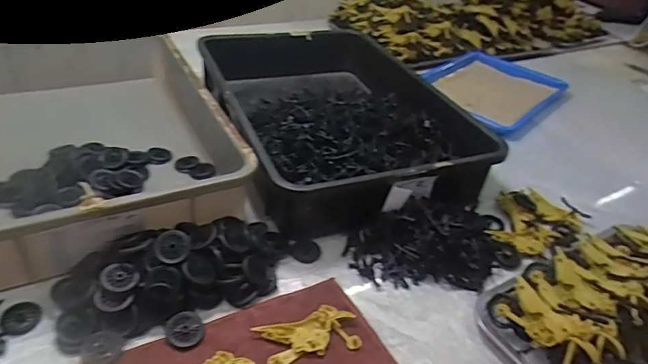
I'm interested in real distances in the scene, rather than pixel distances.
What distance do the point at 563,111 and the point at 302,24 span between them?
722mm

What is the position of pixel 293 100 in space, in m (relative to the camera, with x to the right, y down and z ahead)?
(-0.053, -0.140, 0.824)

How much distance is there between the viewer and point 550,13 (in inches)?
57.53

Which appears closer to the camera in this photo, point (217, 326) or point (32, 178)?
point (217, 326)

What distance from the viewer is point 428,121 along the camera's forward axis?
0.812 m

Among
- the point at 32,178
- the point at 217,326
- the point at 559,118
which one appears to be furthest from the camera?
the point at 559,118

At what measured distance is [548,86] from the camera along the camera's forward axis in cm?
109.9

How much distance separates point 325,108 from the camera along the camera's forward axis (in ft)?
2.506

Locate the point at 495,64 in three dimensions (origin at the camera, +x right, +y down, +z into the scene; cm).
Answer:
(43.5, -29.9, 121.7)

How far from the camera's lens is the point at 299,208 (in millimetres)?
612

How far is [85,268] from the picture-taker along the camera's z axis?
514mm

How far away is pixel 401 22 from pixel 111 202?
3.008 feet

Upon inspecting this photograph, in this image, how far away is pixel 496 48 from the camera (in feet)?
4.242

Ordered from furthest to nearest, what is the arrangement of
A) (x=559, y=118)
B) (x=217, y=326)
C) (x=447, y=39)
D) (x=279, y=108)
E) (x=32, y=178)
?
(x=447, y=39), (x=559, y=118), (x=279, y=108), (x=32, y=178), (x=217, y=326)

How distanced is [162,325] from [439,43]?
1005 mm

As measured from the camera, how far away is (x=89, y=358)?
46.1cm

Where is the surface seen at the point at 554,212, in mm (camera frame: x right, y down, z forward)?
(351, 46, 729)

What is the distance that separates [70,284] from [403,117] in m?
0.573

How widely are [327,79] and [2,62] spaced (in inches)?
23.64

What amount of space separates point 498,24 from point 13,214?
1.226 meters

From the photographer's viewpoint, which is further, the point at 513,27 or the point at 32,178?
the point at 513,27

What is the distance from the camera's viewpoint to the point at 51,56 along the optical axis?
2.836 ft

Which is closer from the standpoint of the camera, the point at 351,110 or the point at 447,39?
the point at 351,110
